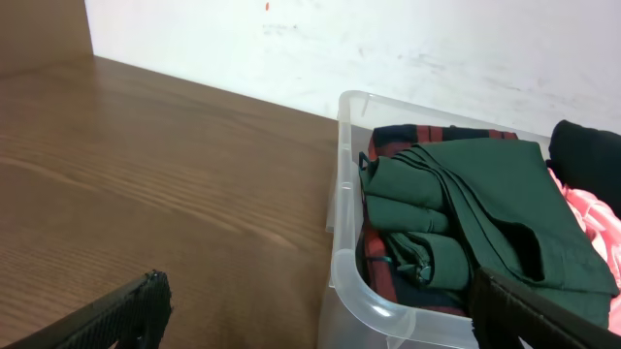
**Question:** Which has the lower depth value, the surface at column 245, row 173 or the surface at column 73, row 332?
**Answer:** The surface at column 73, row 332.

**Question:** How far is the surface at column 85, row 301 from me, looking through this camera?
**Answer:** About 23.4 centimetres.

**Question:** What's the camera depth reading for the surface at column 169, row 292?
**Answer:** About 9.9 centimetres.

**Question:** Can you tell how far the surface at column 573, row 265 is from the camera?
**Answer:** About 17.6 centimetres.

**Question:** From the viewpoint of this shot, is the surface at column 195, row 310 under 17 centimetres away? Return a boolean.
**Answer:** False

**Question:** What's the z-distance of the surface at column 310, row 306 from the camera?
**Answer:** About 27.1 centimetres.

